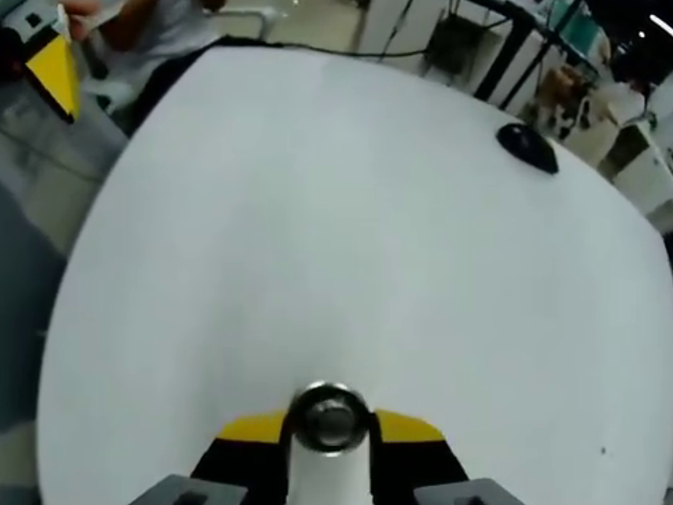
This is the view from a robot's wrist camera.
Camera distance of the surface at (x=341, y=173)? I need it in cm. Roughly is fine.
24
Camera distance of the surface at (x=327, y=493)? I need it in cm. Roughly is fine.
14
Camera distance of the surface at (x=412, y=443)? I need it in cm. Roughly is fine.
7
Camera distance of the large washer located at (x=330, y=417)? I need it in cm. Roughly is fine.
11
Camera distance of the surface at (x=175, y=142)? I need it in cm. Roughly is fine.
24
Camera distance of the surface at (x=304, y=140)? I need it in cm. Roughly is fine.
26
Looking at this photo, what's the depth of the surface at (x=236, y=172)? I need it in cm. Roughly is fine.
23
